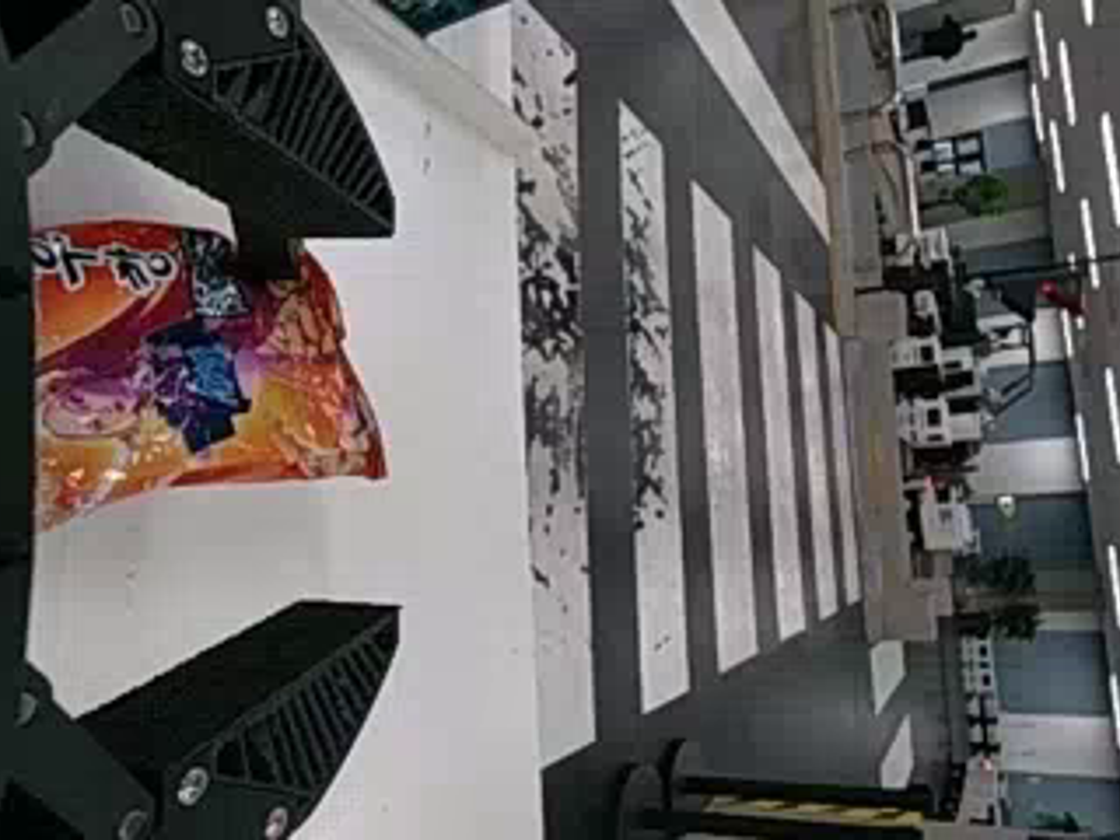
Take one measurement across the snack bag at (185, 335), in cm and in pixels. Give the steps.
True size ≈ 13.2 cm
Endpoints: (169, 228), (208, 480)
Size in the image = √((208 − 169)² + (480 − 228)²) = 255 px
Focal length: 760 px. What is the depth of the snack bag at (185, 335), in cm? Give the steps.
Distance from the camera = focal length × true size / size in the image = 760 × 13.2 / 255 = 39.3 cm
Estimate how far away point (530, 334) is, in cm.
218.0
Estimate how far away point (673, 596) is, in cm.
289.1
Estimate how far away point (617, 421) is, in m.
2.62
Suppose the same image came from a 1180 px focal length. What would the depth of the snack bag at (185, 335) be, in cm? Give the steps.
Distance from the camera = focal length × true size / size in the image = 1180 × 13.2 / 255 = 61.1 cm
